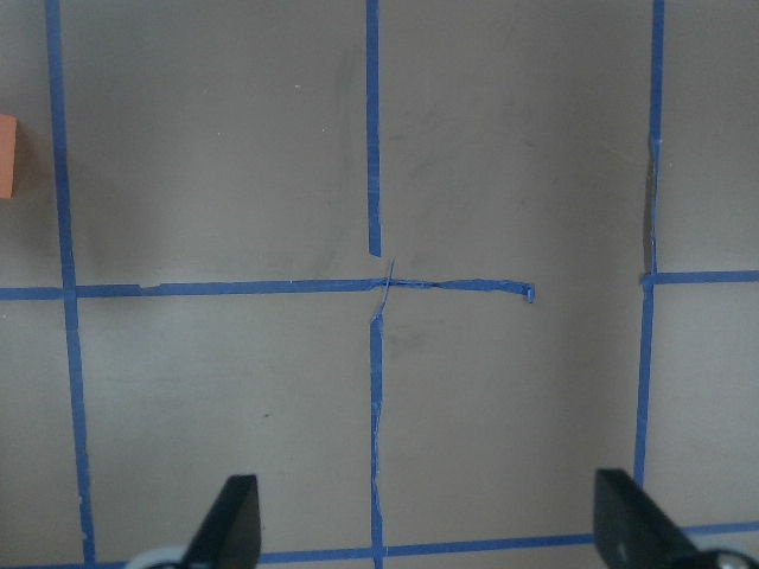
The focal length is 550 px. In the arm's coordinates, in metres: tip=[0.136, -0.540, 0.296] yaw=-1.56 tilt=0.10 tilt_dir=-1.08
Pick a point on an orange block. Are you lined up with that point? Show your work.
Orange block: at (6, 121)
Where the gripper would land: (367, 336)
Offset right in the picture: about -0.267 m
Offset up in the picture: about 0.175 m
Picture right, in the arm's axes = (cos(yaw), sin(yaw)) = (cos(-1.56), sin(-1.56)) = (0.011, -1.000)
Picture up, in the arm's axes = (-sin(yaw), cos(yaw)) = (1.000, 0.011)
Move = offset right * picture right + offset up * picture up = -0.267 * (0.011, -1.000) + 0.175 * (1.000, 0.011) = (0.172, 0.269) m
New position = tip + move = (0.136, -0.540) + (0.172, 0.269) = (0.308, -0.271) m
Length of the move = sqrt(0.172^2 + 0.269^2) = 0.319 m
Lined up (within 0.02 m)? 0.319 >= 0.02, so no
